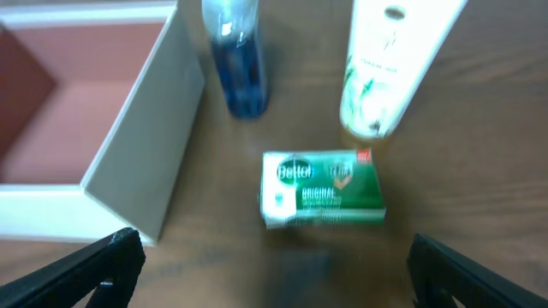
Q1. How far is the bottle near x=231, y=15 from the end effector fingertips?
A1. 176 millimeters, roughly.

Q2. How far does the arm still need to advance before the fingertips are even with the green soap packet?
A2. About 98 millimeters.

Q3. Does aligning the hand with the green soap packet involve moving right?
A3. yep

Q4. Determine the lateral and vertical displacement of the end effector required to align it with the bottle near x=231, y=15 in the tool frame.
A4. It's 30 millimeters to the left and 78 millimeters up in the gripper's frame.

